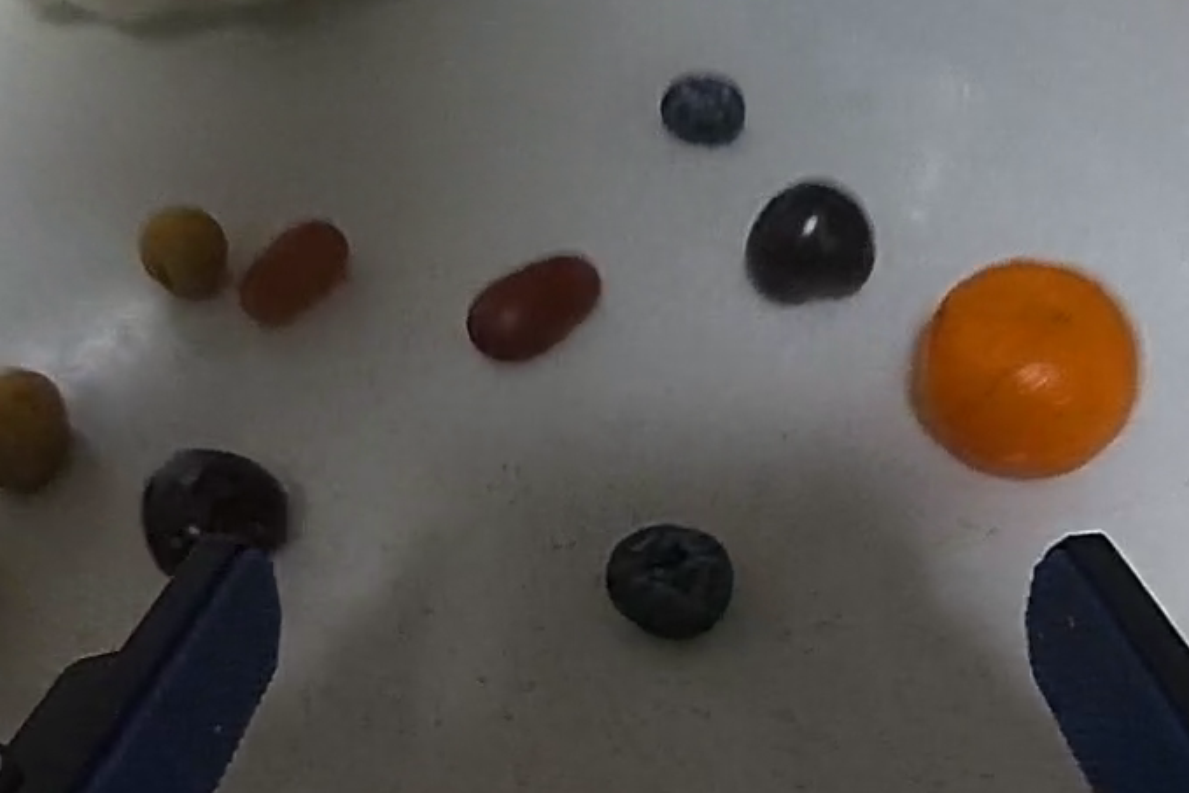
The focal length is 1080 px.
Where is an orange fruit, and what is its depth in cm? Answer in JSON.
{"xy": [1032, 366], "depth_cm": 19.4}
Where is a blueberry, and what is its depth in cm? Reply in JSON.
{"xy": [671, 580], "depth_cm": 18.4}
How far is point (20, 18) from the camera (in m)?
0.36
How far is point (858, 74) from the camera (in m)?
0.32
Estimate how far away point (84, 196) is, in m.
0.28
